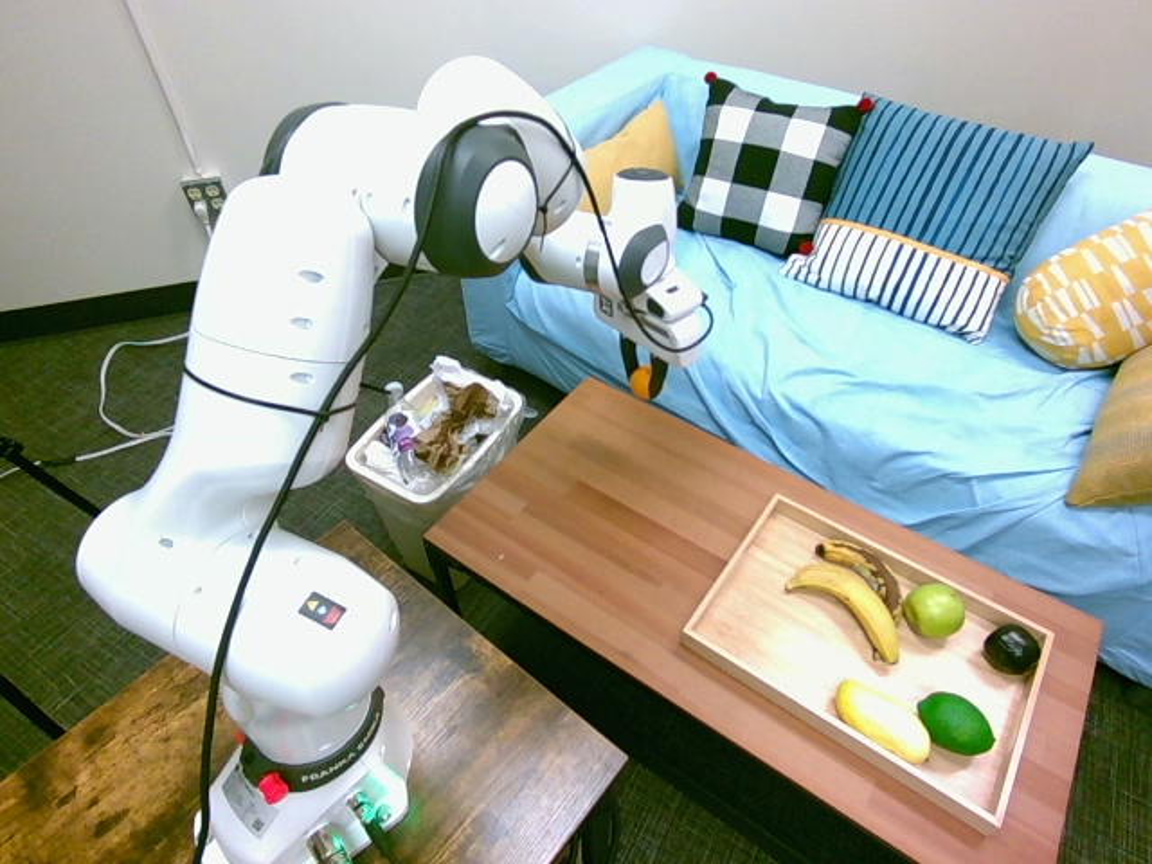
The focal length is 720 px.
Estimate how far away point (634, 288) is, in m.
0.881
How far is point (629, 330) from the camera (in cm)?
108.3
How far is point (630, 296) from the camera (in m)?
0.890
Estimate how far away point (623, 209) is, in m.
0.887
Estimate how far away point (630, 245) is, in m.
0.861
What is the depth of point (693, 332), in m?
0.995
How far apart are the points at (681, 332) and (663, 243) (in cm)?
13.9
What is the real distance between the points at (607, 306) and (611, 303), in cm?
1.4
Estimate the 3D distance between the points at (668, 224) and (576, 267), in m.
0.141
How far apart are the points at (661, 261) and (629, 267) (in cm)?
6.1
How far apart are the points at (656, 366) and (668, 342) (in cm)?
7.4
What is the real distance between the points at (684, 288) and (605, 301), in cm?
15.3
